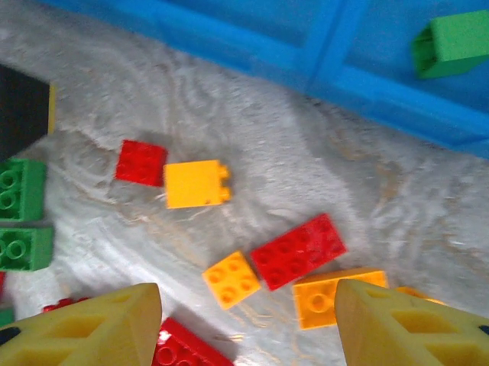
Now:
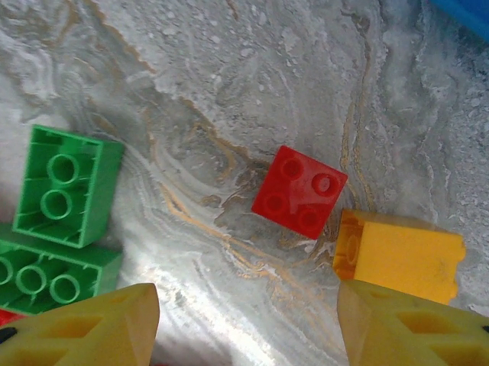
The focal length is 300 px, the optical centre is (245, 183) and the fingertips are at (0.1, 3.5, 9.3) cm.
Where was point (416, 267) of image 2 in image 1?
[197, 183]
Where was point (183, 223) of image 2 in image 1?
[88, 202]
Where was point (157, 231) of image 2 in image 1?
[73, 210]
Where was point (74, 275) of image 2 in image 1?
[20, 239]
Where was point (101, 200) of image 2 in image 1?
[32, 193]
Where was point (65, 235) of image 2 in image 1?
[12, 216]
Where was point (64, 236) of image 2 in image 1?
[11, 217]
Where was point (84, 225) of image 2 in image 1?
[22, 209]
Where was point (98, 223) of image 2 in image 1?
[33, 208]
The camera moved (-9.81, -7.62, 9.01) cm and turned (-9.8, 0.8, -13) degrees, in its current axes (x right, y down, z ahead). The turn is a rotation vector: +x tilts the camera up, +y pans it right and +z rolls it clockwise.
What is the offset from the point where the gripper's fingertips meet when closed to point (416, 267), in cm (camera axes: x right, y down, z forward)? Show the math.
In image 1: (197, 183)
Lens distortion: small
With the camera's turn undone = (197, 183) rotated by (9.8, -0.8, 13) degrees = (199, 120)
Shift in x = 199 - 416 = -217 px
Pixels from centre = 199 - 245 = -46 px
Depth = (focal length · move right - pixels from centre · move ahead) / shift = (300 · (-9.81) - (-46) · 9.01) / (-217) = (-2943 - (-414.46)) / (-217) = -2528.54 / (-217) = 11.7 cm
Right of the camera = (x - centre x) · depth / focal length = (416 - 245) · 11.7 / 300 = 6.7 cm
Down from the camera = (y - centre y) · depth / focal length = (267 - 183) · 11.7 / 300 = 3.3 cm
Offset = (right, down, depth) - fingertips = (6.7, 3.3, 11.7) - (0.1, 3.5, 9.3) = (6.6, -0.2, 2.4) cm
Would the fingertips close on that exact spot? no
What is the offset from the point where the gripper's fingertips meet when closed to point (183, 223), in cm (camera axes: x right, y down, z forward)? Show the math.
In image 1: (88, 202)
Lens distortion: small
With the camera's turn undone = (88, 202) rotated by (9.8, -0.8, 13) degrees = (86, 114)
Shift in y = 114 - 223 = -109 px
Pixels from centre = 114 - 183 = -69 px
Depth = (focal length · move down - pixels from centre · move ahead) / shift = (300 · (-7.62) - (-69) · 9.01) / (-109) = (-2286 - (-621.69)) / (-109) = -1664.31 / (-109) = 15.3 cm
Right of the camera = (x - centre x) · depth / focal length = (183 - 245) · 15.3 / 300 = -3.2 cm
Down from the camera = (y - centre y) · depth / focal length = (223 - 183) · 15.3 / 300 = 2.0 cm
Offset = (right, down, depth) - fingertips = (-3.2, 2.0, 15.3) - (0.1, 3.5, 9.3) = (-3.3, -1.5, 6.0) cm
Would the fingertips close on that exact spot? no
